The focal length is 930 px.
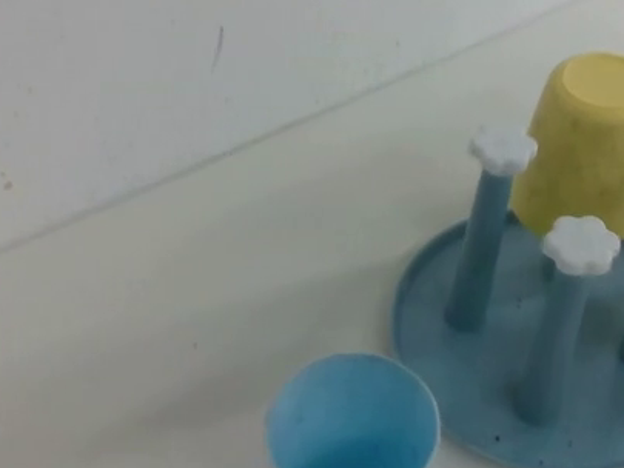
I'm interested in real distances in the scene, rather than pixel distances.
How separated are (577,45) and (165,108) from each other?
338 mm

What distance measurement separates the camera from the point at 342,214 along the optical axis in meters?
0.621

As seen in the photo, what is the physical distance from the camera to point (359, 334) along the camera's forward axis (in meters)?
0.554

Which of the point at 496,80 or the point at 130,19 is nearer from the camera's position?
the point at 130,19

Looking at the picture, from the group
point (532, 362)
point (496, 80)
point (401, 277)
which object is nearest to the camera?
point (532, 362)

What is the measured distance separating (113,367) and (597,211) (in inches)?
11.31

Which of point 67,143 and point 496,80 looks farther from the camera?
point 496,80

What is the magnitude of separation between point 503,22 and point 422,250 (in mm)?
249

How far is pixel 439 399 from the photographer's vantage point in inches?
20.39

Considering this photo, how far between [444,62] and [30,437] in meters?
0.411

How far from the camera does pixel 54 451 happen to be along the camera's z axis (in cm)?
51.2

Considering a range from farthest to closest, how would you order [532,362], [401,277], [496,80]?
[496,80] → [401,277] → [532,362]

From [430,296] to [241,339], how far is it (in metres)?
0.118

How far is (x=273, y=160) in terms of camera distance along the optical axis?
0.658m

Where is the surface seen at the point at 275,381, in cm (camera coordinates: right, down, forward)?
(-2.1, 8.5, 53.6)

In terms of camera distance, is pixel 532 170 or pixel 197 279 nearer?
pixel 532 170

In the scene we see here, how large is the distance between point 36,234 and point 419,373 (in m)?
0.266

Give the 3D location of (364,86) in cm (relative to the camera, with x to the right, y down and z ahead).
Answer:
(3.9, -11.1, 69.8)

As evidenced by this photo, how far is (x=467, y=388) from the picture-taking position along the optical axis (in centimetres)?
52.2

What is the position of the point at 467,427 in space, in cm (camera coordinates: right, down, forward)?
(8.5, 10.6, 50.5)

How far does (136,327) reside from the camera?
566 mm

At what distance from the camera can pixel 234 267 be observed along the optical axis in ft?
1.949

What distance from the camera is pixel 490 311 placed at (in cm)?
55.8
